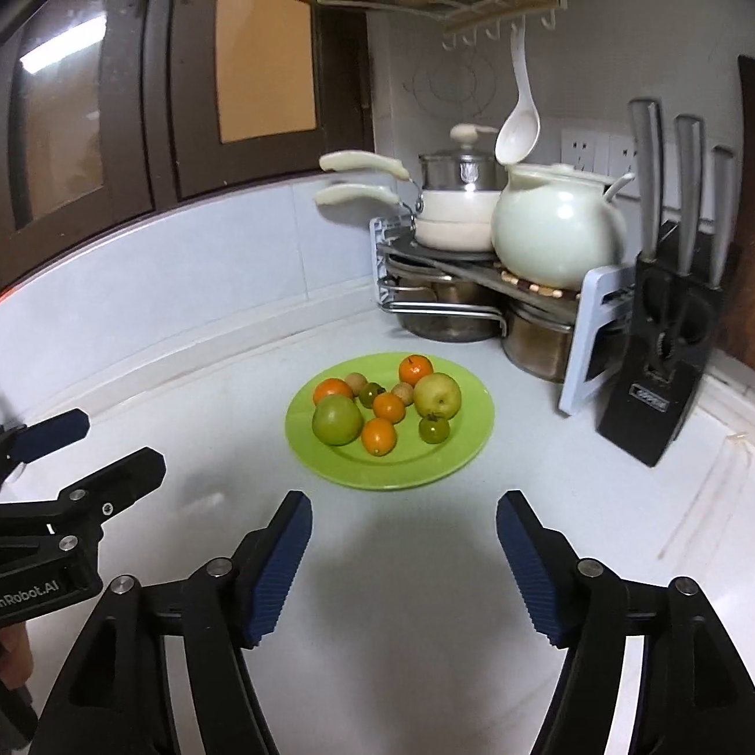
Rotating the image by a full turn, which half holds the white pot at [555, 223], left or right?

Right.

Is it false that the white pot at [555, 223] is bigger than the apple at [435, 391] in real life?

No.

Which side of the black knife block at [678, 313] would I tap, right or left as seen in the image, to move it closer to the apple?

Right.

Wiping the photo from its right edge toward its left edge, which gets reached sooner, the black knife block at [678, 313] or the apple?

The black knife block.

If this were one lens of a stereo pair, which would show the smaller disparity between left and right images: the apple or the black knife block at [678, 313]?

The apple.

